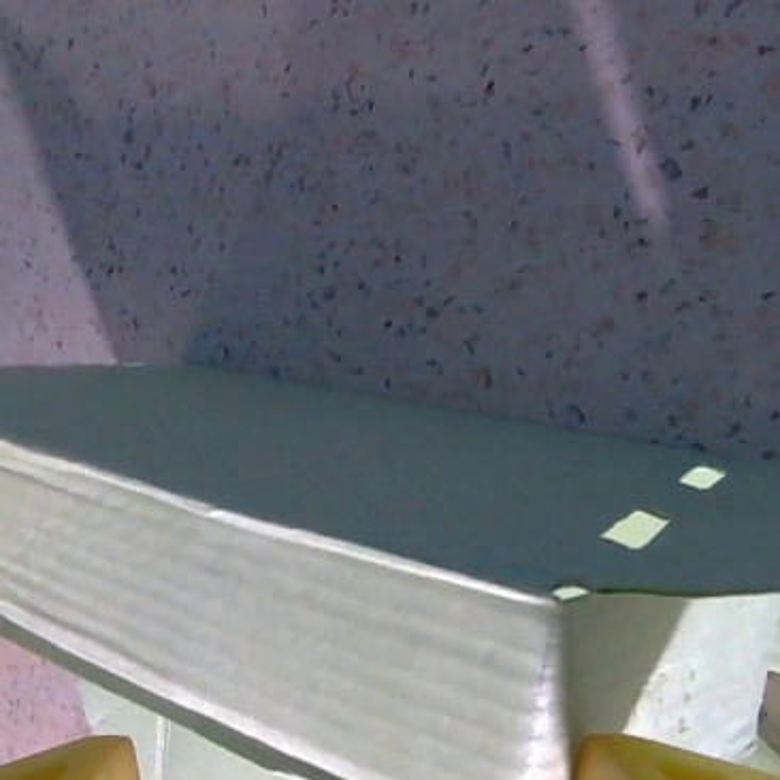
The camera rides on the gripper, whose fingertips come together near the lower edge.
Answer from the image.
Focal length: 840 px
Prompt: Is 6 cm more than the distance from the fingertips to the raised strip at x=301, y=567?
Response: Yep

